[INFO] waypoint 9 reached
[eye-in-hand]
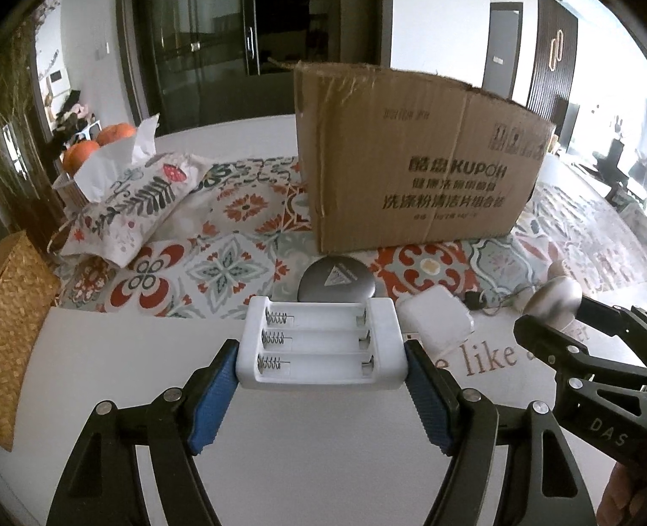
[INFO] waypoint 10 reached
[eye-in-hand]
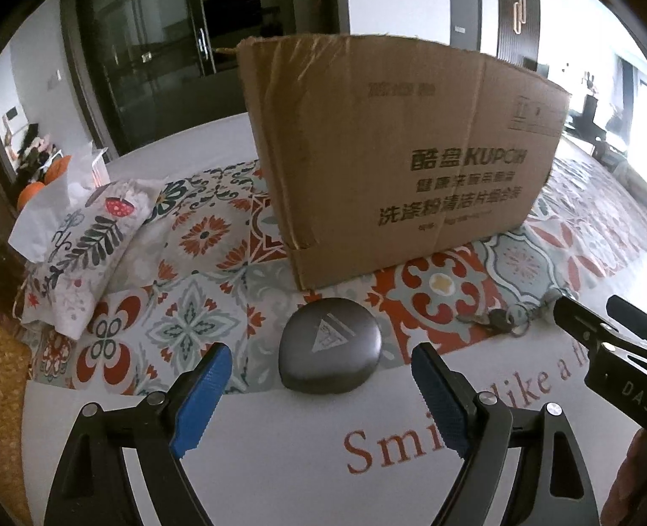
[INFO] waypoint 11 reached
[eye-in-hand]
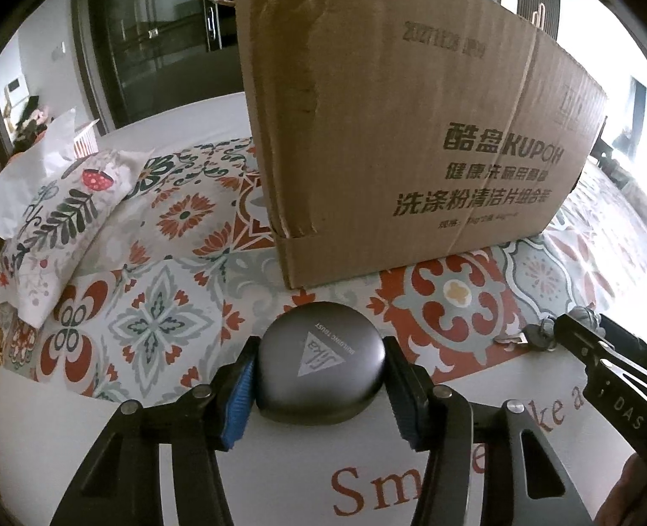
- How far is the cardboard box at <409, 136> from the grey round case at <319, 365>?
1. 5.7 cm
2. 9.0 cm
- 2. 9.0 cm
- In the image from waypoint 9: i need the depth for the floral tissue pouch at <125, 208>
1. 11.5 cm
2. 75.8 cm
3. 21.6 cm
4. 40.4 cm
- 3. 21.6 cm
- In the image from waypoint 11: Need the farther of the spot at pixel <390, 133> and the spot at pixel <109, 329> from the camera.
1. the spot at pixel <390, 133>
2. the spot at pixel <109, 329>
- 2. the spot at pixel <109, 329>
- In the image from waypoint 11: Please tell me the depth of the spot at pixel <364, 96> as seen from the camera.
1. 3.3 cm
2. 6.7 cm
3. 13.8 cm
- 2. 6.7 cm
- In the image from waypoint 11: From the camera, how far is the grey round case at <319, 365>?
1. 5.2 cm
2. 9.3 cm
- 2. 9.3 cm
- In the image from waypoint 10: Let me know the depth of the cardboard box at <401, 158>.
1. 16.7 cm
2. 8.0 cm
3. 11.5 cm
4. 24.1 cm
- 3. 11.5 cm
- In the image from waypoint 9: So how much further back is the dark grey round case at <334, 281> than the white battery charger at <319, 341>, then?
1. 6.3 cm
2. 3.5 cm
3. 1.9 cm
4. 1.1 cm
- 1. 6.3 cm
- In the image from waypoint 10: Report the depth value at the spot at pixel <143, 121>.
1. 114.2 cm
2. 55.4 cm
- 1. 114.2 cm
